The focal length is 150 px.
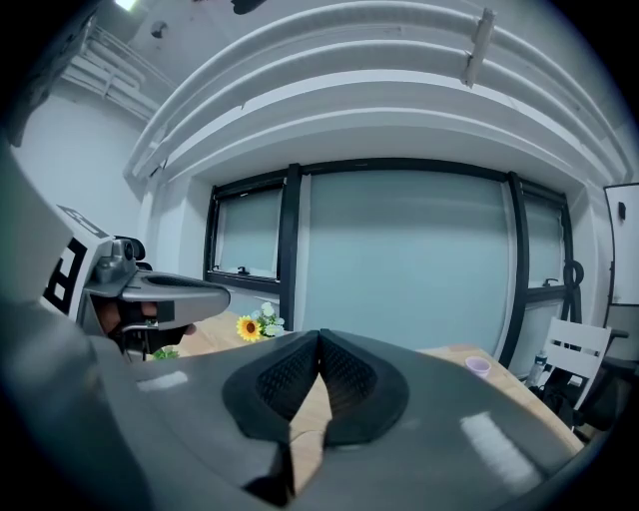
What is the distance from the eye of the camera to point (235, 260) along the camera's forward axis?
4.037ft

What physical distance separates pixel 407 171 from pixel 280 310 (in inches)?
50.76

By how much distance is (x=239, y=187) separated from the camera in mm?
1149

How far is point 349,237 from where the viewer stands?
0.957 metres

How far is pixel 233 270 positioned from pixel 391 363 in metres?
1.414

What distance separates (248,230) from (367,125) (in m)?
1.127

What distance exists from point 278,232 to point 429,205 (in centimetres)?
106.9

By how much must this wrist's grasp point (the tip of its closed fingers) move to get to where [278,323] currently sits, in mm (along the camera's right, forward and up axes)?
(-138, 385, -187)

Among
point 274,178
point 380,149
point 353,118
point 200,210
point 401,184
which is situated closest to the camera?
point 353,118

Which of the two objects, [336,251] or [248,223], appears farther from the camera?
[248,223]

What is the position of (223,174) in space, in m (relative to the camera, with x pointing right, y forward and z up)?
(-0.808, 1.043, 0.686)

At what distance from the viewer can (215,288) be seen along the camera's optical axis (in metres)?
0.148

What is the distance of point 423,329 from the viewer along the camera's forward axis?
786mm

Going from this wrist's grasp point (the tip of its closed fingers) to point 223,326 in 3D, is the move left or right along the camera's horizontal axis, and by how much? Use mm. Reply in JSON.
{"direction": "left", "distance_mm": 465}

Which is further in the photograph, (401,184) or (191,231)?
(191,231)

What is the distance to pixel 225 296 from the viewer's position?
0.152 m

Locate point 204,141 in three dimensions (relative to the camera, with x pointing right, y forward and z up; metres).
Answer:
(-0.925, 0.849, 0.921)

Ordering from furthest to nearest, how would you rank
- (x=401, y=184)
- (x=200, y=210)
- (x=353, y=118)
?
(x=200, y=210) > (x=401, y=184) > (x=353, y=118)

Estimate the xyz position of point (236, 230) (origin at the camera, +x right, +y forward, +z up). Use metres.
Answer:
(-0.746, 1.234, 0.230)

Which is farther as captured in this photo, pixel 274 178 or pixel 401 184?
pixel 274 178

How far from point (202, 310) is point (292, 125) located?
1.027 m

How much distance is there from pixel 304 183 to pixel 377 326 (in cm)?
111.4

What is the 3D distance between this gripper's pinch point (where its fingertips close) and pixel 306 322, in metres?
1.023

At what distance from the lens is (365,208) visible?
0.930 m

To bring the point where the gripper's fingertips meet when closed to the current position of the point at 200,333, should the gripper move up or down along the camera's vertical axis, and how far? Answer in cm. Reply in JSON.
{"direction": "down", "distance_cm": 29.4}

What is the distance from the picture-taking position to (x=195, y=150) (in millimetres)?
916

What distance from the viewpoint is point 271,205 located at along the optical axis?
1119 mm
